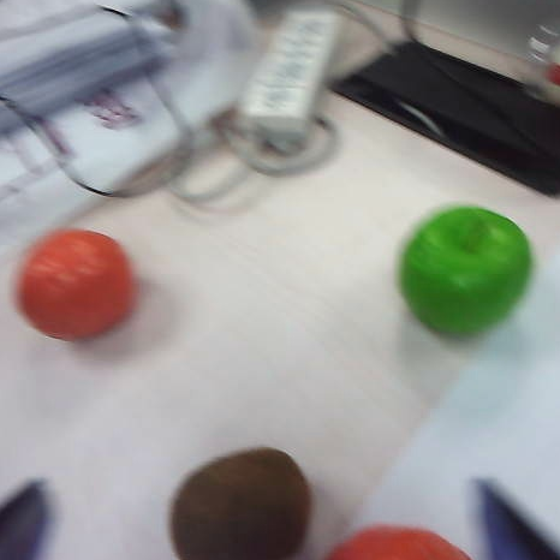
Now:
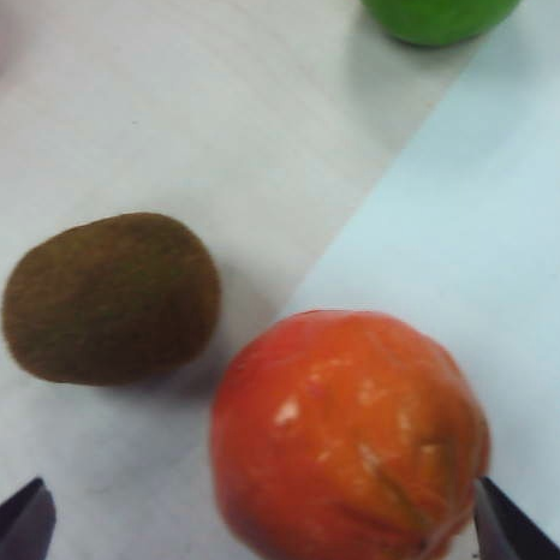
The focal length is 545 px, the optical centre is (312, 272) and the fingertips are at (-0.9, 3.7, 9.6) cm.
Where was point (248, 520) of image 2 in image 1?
out of view
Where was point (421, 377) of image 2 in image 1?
out of view
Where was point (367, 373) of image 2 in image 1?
out of view
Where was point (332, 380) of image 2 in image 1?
out of view
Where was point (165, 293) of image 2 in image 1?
[280, 507]
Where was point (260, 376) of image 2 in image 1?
out of view
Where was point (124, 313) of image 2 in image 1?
[253, 520]
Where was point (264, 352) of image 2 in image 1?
[349, 552]
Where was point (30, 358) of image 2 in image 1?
[188, 548]
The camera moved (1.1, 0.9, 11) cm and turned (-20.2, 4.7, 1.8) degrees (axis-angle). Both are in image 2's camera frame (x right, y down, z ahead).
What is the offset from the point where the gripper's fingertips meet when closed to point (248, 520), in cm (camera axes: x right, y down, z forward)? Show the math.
In image 1: out of view, so can't triangulate
Depth ~ 12.8 cm
Right of the camera = (x - centre x) * depth / focal length = (248 - 312) * 12.8 / 545 = -1.5 cm
Down from the camera = (y - centre y) * depth / focal length = (520 - 272) * 12.8 / 545 = 5.8 cm
From the fingertips = (right, down, depth) - fingertips = (-1.5, 5.8, 12.8) - (-0.9, 3.7, 9.6) = (-0.6, 2.1, 3.2) cm
Would closing now pinch that exact spot? no
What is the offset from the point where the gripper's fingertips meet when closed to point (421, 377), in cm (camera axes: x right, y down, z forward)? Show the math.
In image 1: out of view, so can't triangulate
Depth ~ 13.4 cm
Right of the camera = (x - centre x) * depth / focal length = (421 - 312) * 13.4 / 545 = 2.7 cm
Down from the camera = (y - centre y) * depth / focal length = (377 - 272) * 13.4 / 545 = 2.6 cm
From the fingertips = (right, down, depth) - fingertips = (2.7, 2.6, 13.4) - (-0.9, 3.7, 9.6) = (3.6, -1.1, 3.8) cm
Would closing now pinch that exact spot? no
